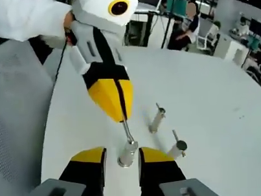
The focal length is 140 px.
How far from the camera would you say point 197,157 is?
0.248m

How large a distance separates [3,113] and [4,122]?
0.057ft

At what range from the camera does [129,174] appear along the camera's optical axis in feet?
0.685

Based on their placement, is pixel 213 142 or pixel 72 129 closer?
pixel 72 129

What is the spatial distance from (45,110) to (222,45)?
3571 mm

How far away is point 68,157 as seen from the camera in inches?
8.18

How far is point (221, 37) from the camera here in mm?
2571

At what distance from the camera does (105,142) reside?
248mm

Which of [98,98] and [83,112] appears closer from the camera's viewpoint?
[98,98]

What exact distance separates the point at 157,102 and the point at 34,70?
323mm

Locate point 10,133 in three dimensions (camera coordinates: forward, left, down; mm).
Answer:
(172, 212, 70)

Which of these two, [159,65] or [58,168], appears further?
[159,65]

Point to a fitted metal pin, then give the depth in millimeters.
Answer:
(158,118), 253 millimeters

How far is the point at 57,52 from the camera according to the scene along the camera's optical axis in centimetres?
82.2

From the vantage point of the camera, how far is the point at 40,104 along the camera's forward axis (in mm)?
280

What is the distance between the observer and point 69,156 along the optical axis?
0.209 metres

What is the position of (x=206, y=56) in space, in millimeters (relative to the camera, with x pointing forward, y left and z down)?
(751, -483, -248)

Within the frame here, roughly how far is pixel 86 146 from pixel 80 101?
12.0 centimetres
